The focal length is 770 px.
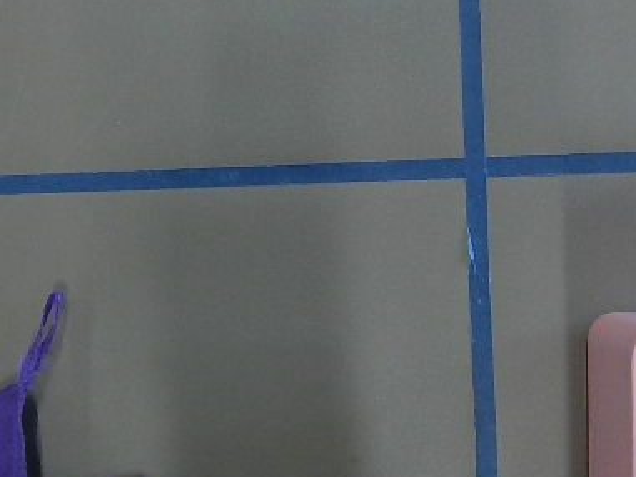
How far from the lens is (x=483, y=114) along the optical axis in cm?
37.3

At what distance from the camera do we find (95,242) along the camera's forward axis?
1.293ft

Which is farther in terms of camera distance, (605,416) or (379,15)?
(379,15)

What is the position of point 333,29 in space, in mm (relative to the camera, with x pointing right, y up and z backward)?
(8, 105, -379)

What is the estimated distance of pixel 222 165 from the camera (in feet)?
1.268

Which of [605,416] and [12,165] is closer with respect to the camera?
[605,416]

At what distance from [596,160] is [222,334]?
0.659ft

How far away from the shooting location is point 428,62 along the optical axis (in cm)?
37.5

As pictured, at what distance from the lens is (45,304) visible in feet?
1.301

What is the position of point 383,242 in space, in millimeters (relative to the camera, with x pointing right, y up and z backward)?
(32, -2, -379)

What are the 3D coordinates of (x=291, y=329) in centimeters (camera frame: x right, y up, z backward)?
(-1.3, -4.5, -38.5)

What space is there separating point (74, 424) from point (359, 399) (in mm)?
145

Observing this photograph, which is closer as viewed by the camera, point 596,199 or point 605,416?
point 605,416

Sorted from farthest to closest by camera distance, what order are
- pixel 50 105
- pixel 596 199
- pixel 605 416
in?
1. pixel 50 105
2. pixel 596 199
3. pixel 605 416

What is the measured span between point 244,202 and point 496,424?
6.38 inches

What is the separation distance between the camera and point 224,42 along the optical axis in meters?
0.385

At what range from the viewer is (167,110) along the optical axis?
389 mm

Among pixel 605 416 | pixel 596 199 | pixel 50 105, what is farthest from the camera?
pixel 50 105

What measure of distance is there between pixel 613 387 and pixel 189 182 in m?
0.216

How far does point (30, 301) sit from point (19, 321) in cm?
1.2

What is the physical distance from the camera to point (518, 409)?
37.4 centimetres

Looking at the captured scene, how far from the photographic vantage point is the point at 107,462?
39.8 cm

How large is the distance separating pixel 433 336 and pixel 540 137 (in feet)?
0.358
